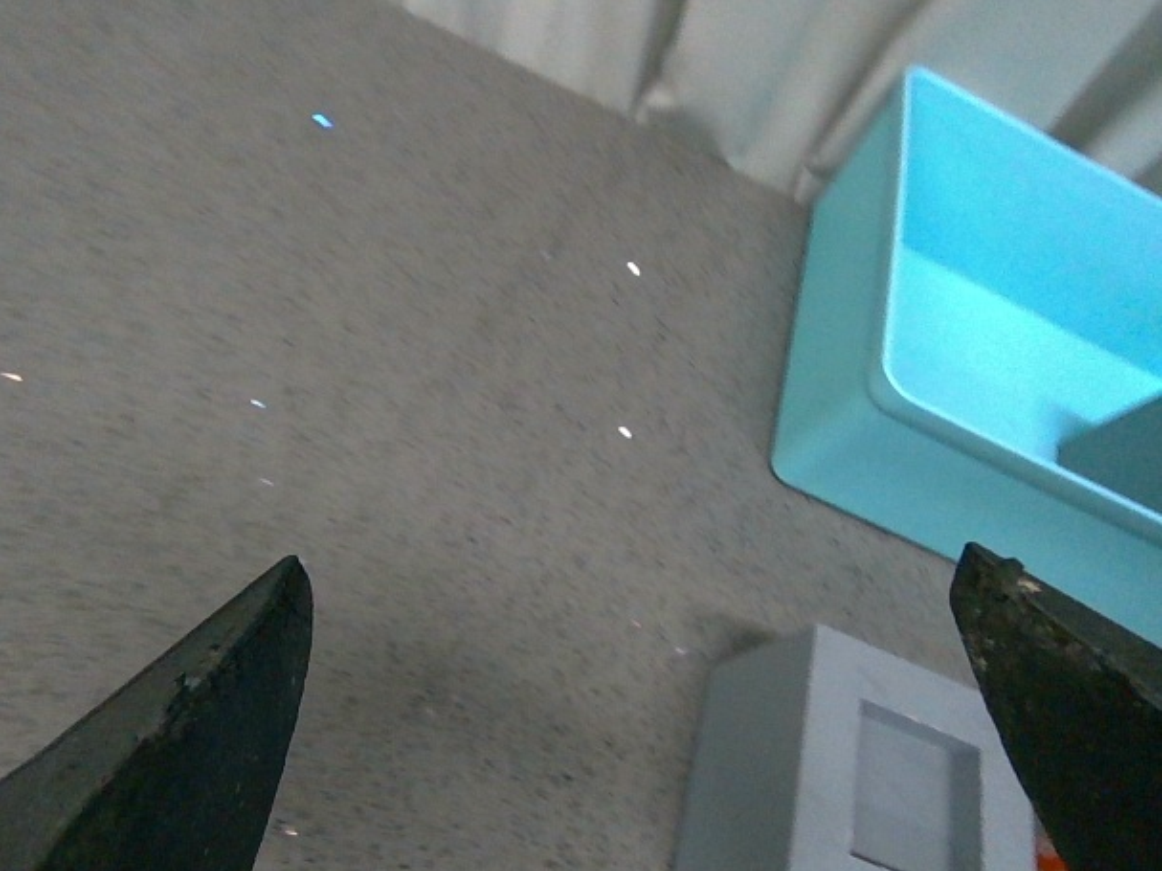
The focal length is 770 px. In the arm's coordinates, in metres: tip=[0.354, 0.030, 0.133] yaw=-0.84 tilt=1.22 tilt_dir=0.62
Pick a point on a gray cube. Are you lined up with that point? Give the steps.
Gray cube: at (852, 770)
Going straight down, the gripper lands at: (386, 862)
Offset right in the picture ≈ 0.133 m
Offset up in the picture ≈ 0.020 m
Picture right, in the arm's axes = (cos(yaw), sin(yaw)) = (cos(-0.84), sin(-0.84)) = (0.667, -0.745)
Picture up, in the arm's axes = (-sin(yaw), cos(yaw)) = (0.745, 0.667)
Move = offset right × picture right + offset up × picture up = 0.133 × (0.667, -0.745) + 0.020 × (0.745, 0.667) = (0.104, -0.086) m
Target = tip + move = (0.354, 0.030) + (0.104, -0.086) = (0.458, -0.056) m
Distance to move = √(0.104² + (-0.086)²) = 0.135 m
Lined up (within 0.02 m)? 0.135 ≥ 0.02, so no
